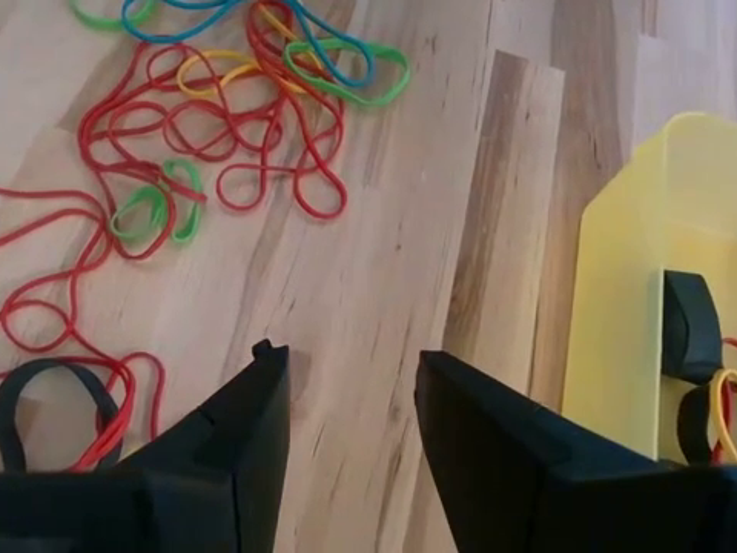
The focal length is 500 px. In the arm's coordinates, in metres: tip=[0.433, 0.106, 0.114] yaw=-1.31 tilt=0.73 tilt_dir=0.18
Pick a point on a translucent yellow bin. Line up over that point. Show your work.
Translucent yellow bin: at (693, 209)
Spot straight below the gripper: (317, 414)
Offset right in the image ≈ 0.197 m
Offset up in the image ≈ 0.106 m
Image right, in the arm's axes = (cos(yaw), sin(yaw)) = (cos(-1.31), sin(-1.31)) = (0.258, -0.966)
Image up, in the arm's axes = (-sin(yaw), cos(yaw)) = (0.966, 0.258)
Move = offset right * image right + offset up * image up = 0.197 * (0.258, -0.966) + 0.106 * (0.966, 0.258) = (0.153, -0.163) m
Goal = tip + move = (0.433, 0.106) + (0.153, -0.163) = (0.586, -0.057) m
Length of the move = sqrt(0.153^2 + (-0.163)^2) = 0.224 m
Lined up before the move (within 0.02 m)? 0.224 >= 0.02, so no
